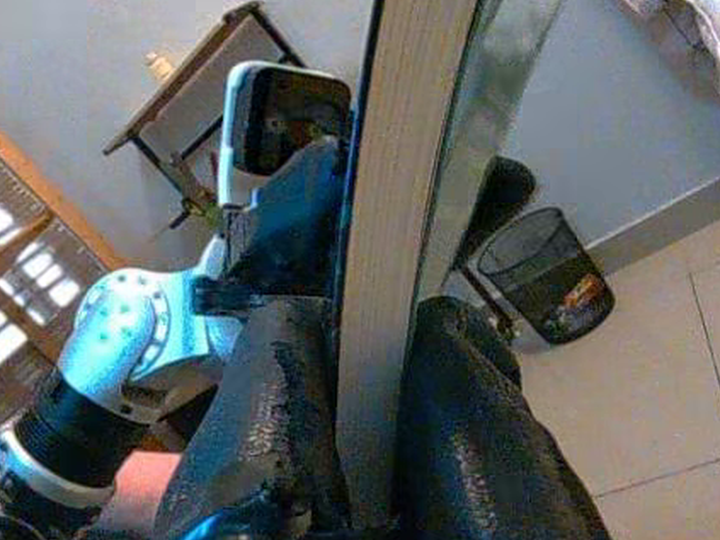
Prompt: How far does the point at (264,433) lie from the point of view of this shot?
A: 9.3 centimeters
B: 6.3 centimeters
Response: B

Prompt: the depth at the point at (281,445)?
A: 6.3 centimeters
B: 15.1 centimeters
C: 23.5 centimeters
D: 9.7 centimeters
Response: A

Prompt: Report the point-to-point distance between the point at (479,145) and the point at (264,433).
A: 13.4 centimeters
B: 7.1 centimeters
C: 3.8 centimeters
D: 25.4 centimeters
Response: C

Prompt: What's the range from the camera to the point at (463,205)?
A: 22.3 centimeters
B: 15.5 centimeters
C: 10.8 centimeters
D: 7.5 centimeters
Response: D

